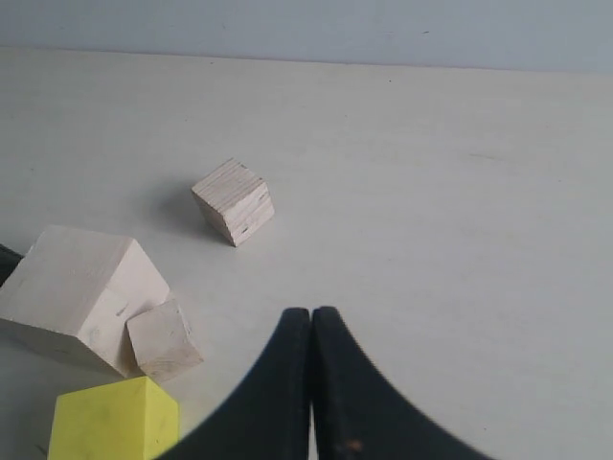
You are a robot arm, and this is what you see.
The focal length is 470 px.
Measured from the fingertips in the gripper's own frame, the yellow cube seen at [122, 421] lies 0.113 m left, 0.150 m down and 0.131 m forward.
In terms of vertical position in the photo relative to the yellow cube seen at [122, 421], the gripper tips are further up.
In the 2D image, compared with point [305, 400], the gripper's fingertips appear higher.
